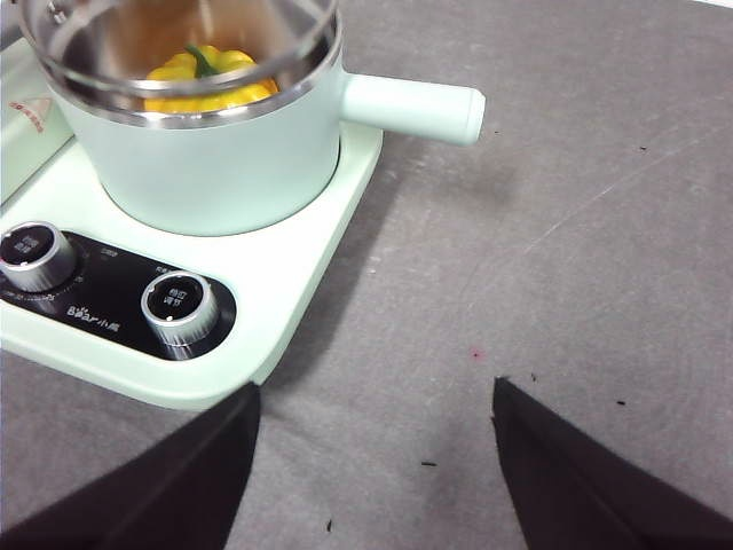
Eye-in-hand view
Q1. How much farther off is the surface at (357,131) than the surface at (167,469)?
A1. ~28.3 cm

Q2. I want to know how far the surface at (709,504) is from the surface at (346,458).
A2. ~20.5 cm

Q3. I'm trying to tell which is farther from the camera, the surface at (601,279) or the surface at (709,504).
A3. the surface at (601,279)

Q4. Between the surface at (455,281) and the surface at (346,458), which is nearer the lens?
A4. the surface at (346,458)

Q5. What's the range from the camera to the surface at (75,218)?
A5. ~30.4 cm

